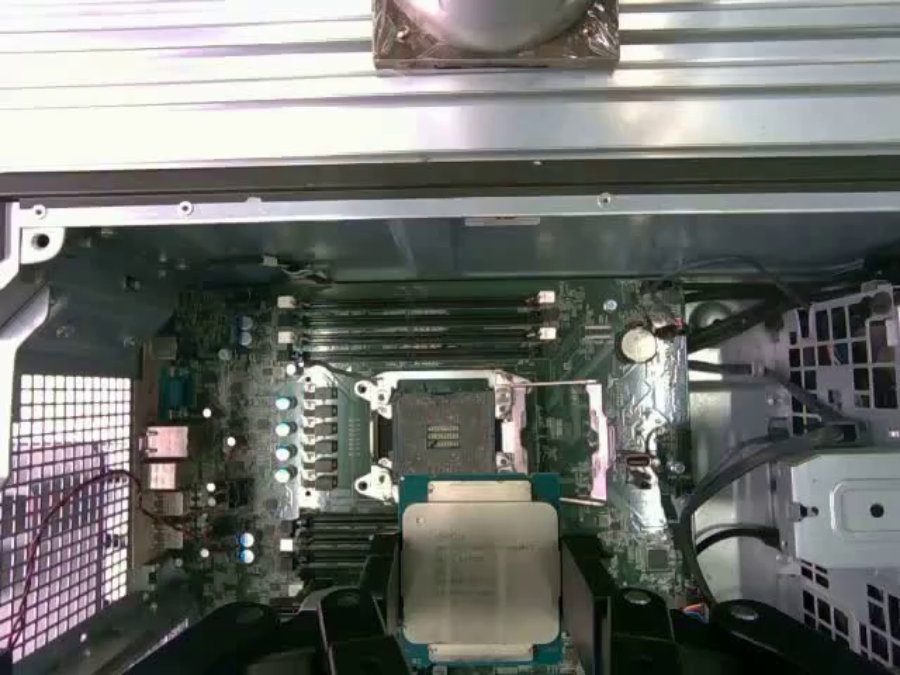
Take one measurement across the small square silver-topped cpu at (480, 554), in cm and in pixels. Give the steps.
True size ≈ 3.8 cm
Opposite edges: (480, 502), (480, 644)
Apparent size = 644 − 502 = 142 px
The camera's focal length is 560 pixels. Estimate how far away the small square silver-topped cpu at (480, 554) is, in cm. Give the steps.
Distance from the camera = focal length × true size / apparent size = 560 × 3.8 / 142 = 15.0 cm
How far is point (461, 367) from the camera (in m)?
0.33
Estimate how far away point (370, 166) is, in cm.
18.4
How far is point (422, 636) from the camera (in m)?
0.15
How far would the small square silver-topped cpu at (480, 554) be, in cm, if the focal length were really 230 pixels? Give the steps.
Distance from the camera = focal length × true size / apparent size = 230 × 3.8 / 142 = 6.2 cm
